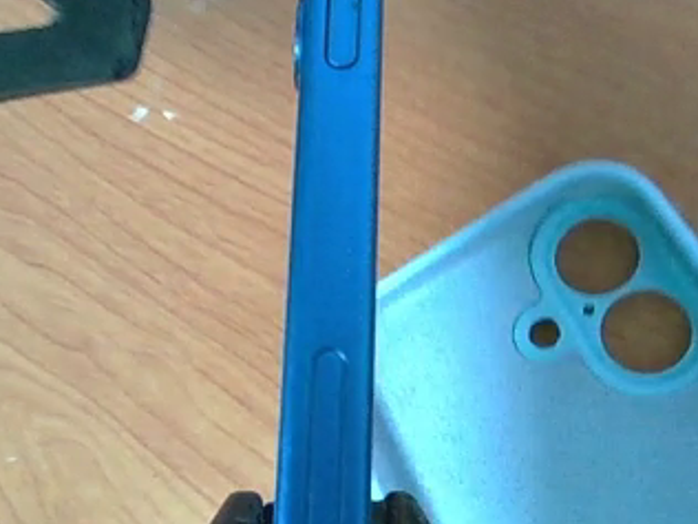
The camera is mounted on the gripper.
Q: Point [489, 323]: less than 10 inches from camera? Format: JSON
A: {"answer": true}
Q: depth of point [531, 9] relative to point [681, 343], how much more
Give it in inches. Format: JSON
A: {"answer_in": 1.2}
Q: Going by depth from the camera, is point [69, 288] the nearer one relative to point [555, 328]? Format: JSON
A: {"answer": false}
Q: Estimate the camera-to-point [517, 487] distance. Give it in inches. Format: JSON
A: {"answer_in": 6.5}
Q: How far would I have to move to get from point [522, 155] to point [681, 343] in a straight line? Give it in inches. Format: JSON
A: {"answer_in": 2.0}
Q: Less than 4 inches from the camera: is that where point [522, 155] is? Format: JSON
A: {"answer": false}
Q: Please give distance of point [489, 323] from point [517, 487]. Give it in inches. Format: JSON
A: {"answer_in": 1.3}
